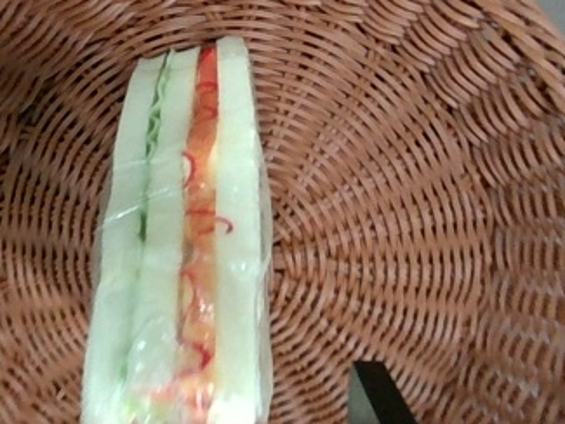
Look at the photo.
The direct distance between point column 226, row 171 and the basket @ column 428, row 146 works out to 0.10 meters.
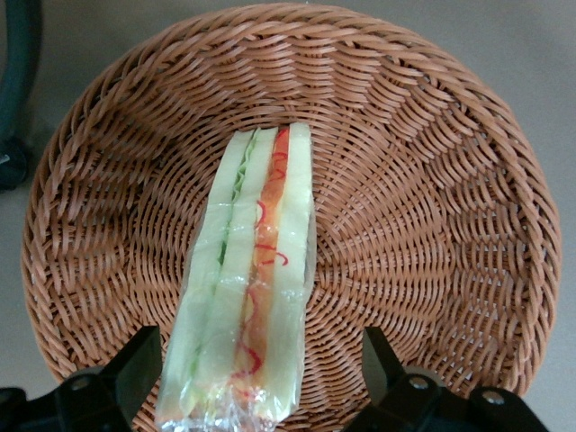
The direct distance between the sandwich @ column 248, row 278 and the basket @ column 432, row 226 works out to 0.13 meters.
